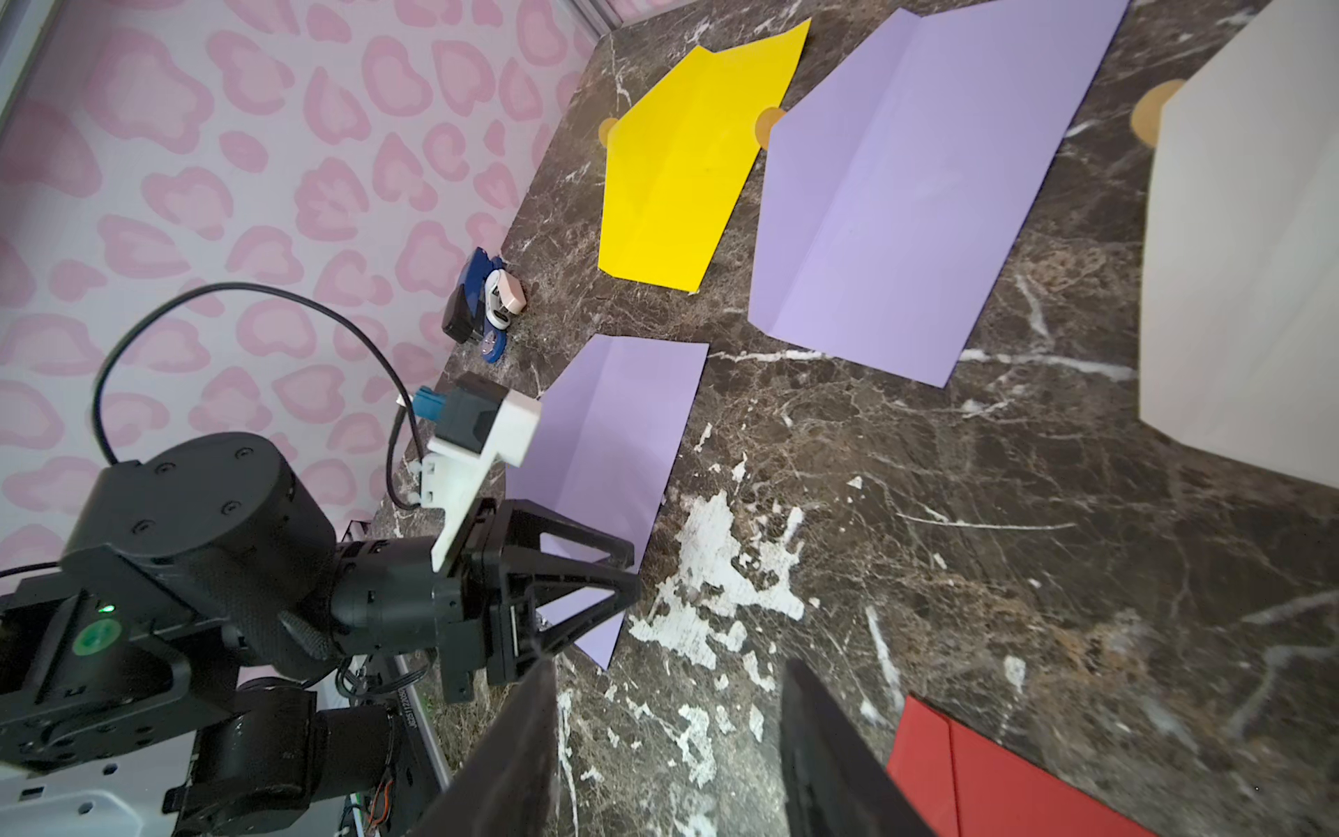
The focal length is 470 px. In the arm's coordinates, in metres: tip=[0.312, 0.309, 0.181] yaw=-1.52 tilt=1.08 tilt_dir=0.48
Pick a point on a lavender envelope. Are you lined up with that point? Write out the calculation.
Lavender envelope: pixel (616, 405)
Spot straight below the gripper: (891, 682)
Gap right in the picture ≈ -0.174 m
Gap up in the picture ≈ 0.184 m
Picture right, in the arm's axes = (cos(yaw), sin(yaw)) = (cos(-1.52), sin(-1.52)) = (0.051, -0.999)
Picture up, in the arm's axes = (-sin(yaw), cos(yaw)) = (0.999, 0.051)
Move = gap right × picture right + gap up × picture up = -0.174 × (0.051, -0.999) + 0.184 × (0.999, 0.051) = (0.175, 0.183) m
Goal = tip + move = (0.312, 0.309) + (0.175, 0.183) = (0.487, 0.492) m
Length of the move = √(0.175² + 0.183²) = 0.253 m
Lined up (within 0.02 m)? 0.253 ≥ 0.02, so no
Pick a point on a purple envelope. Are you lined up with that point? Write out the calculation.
Purple envelope: pixel (909, 155)
Spot straight below the gripper: (891, 682)
Gap right in the picture ≈ 0.067 m
Gap up in the picture ≈ 0.265 m
Picture right, in the arm's axes = (cos(yaw), sin(yaw)) = (cos(-1.52), sin(-1.52)) = (0.051, -0.999)
Picture up, in the arm's axes = (-sin(yaw), cos(yaw)) = (0.999, 0.051)
Move = gap right × picture right + gap up × picture up = 0.067 × (0.051, -0.999) + 0.265 × (0.999, 0.051) = (0.268, -0.053) m
Goal = tip + move = (0.312, 0.309) + (0.268, -0.053) = (0.580, 0.256) m
Length of the move = √(0.268² + (-0.053)²) = 0.273 m
Lined up (within 0.02 m)? 0.273 ≥ 0.02, so no
